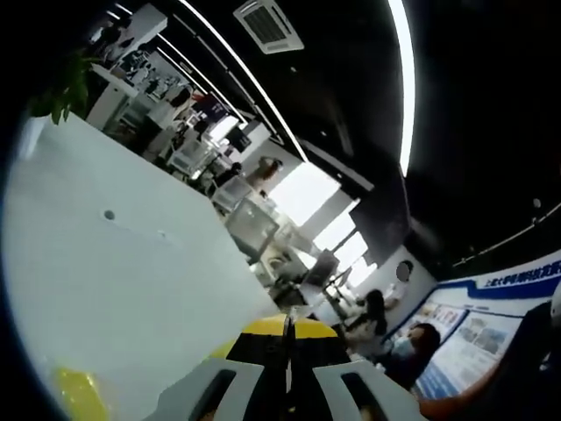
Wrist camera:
### does the spot at (308,83) sit further than 200 cm away from the lens
Reply YES or NO.
YES.

### does the spot at (145,196) sit further than 140 cm away from the lens
Reply YES or NO.
NO.

### does the spot at (443,296) sit further than 400 cm away from the lens
Reply YES or NO.
NO.

### does the spot at (319,187) sit further than 1000 cm away from the lens
Reply YES or NO.
NO.

### does the spot at (270,342) sit further than 3.1 cm away from the lens
Reply YES or NO.
YES.

### does the spot at (152,253) sit further than 83 cm away from the lens
Reply YES or NO.
NO.

### Tell me how far into the scene the spot at (327,333) sits, measured from the camera. (Unit: centimeters) A rough figure will do.
8 cm.

### how far the spot at (145,196) from the spot at (327,333)
(Unit: centimeters) A rough figure will do.
77 cm.

